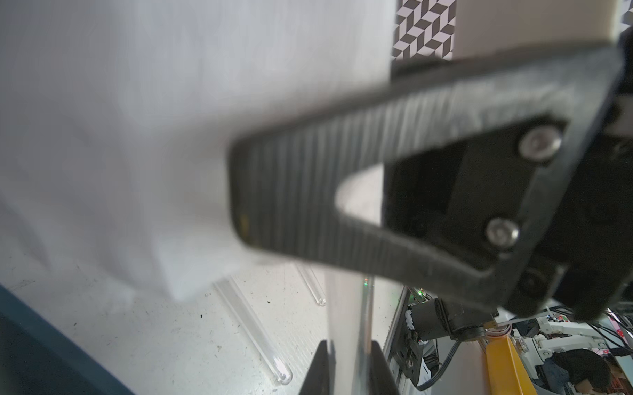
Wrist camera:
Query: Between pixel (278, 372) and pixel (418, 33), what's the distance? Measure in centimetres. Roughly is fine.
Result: 71 cm.
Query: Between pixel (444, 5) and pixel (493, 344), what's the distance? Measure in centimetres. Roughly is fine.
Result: 84 cm.
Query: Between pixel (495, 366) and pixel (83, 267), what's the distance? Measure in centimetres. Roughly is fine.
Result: 82 cm.
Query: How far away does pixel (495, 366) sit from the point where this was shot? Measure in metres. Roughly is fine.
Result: 0.55 m.
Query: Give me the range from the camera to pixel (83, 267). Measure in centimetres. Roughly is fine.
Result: 17 cm.
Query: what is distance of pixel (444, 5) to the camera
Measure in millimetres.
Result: 540 mm.
